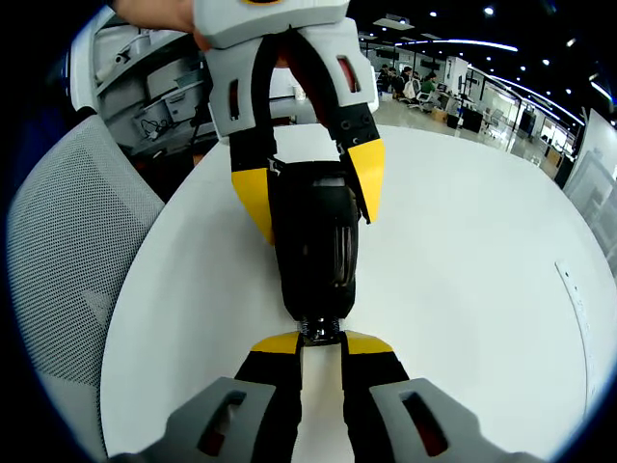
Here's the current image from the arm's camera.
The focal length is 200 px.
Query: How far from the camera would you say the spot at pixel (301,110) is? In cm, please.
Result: The spot at pixel (301,110) sits about 79.7 cm away.
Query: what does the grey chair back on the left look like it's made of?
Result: Woven mesh fabric
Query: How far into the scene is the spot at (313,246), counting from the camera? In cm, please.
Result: It's 10.1 cm away.
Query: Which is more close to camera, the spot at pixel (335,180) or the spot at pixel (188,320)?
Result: The closer one is the spot at pixel (335,180).
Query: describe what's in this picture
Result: Two yellow-tipped grippers hold a dark object with a shiny metal end over a white table, with a grey chair on the left and a busy office in the background.
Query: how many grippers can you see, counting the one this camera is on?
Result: There are two grippers, one at the top and one at the bottom.
